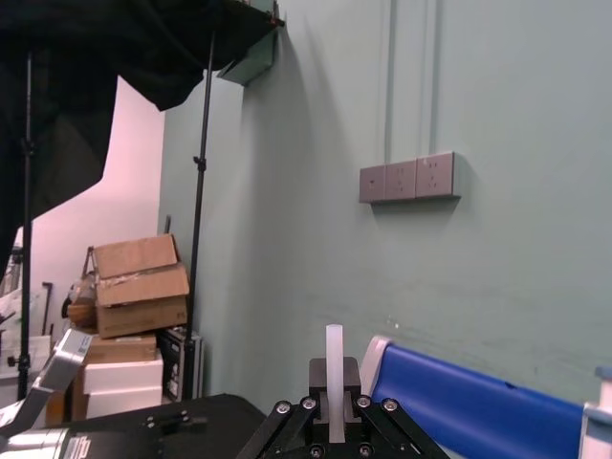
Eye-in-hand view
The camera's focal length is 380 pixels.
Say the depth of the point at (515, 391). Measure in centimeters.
approximately 30 centimetres

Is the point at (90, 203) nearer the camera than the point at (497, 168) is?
no

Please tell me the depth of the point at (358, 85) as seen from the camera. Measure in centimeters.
approximately 102 centimetres

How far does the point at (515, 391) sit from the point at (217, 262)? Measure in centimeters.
approximately 153 centimetres

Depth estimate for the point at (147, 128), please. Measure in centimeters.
approximately 254 centimetres

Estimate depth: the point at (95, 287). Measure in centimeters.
approximately 168 centimetres

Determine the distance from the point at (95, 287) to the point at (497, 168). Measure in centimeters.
approximately 168 centimetres

